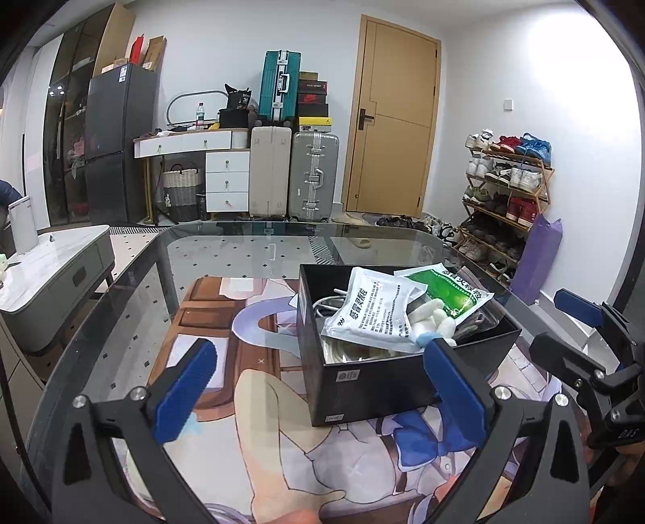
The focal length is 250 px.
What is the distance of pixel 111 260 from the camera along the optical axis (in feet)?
2.335

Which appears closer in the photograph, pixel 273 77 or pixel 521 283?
pixel 521 283

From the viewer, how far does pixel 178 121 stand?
164.3 centimetres

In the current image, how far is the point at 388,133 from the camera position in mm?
2142

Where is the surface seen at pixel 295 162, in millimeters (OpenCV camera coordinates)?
(-189, -783, 1710)

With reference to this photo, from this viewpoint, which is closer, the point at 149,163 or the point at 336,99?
the point at 149,163

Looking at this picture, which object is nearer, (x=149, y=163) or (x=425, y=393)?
(x=425, y=393)

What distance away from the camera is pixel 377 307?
0.187m

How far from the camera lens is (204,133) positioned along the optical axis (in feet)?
4.851

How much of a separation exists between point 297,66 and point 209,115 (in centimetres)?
86.3

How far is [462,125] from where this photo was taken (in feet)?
5.914

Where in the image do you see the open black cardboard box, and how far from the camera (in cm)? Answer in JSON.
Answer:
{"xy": [402, 375], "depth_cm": 13.9}

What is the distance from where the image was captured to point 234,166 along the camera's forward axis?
5.449 feet

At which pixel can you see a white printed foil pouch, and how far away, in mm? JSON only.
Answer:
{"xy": [372, 310], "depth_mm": 185}

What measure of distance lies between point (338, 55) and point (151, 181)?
81.26 inches

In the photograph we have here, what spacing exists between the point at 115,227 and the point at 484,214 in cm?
306.5

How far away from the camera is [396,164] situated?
2316mm

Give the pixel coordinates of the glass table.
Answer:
(242,258)

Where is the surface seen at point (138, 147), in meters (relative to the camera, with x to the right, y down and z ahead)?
(-1.449, -0.958, 1.389)

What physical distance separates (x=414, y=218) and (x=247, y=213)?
180.5cm
